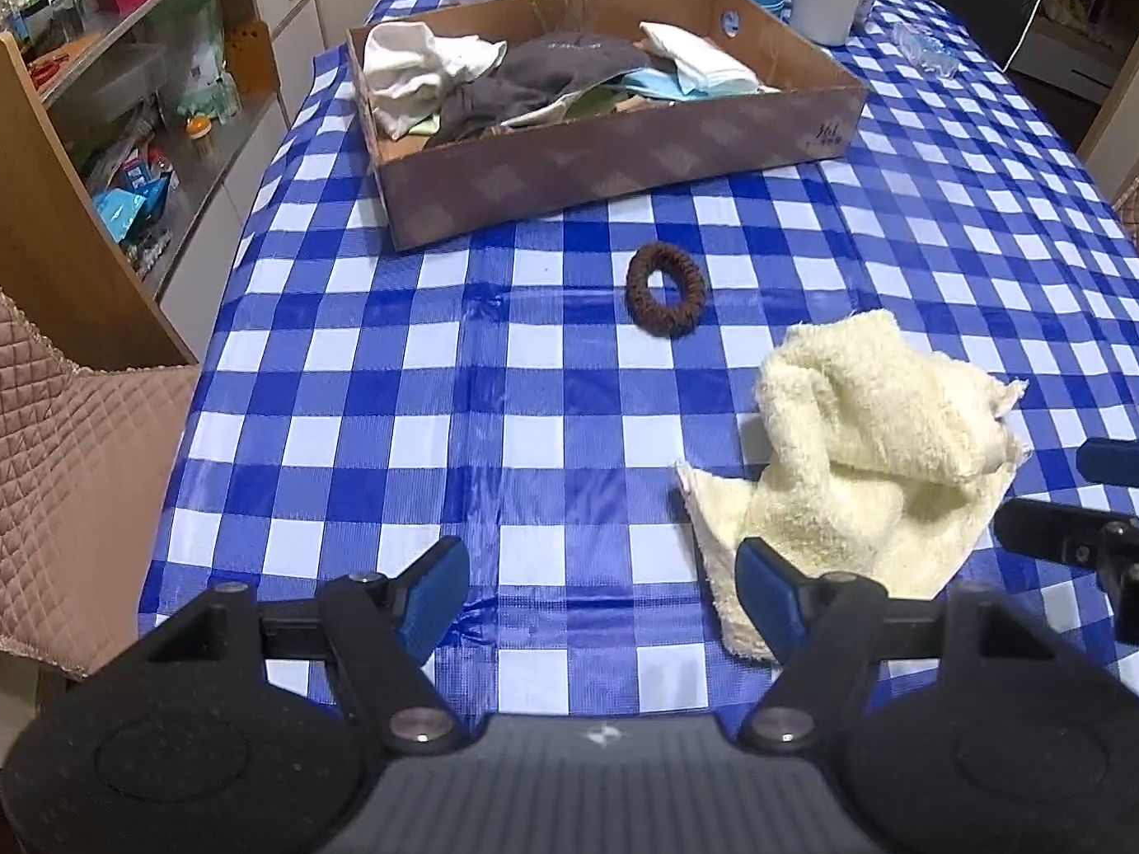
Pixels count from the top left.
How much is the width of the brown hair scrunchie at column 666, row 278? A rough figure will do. The brown hair scrunchie at column 666, row 278 is approximately 43 millimeters in width.
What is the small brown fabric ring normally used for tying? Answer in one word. Hair
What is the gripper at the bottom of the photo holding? Nothing, it's empty
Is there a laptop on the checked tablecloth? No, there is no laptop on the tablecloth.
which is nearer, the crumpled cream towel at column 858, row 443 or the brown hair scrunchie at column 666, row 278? Between the crumpled cream towel at column 858, row 443 and the brown hair scrunchie at column 666, row 278, the one that comes first in depth is the crumpled cream towel.
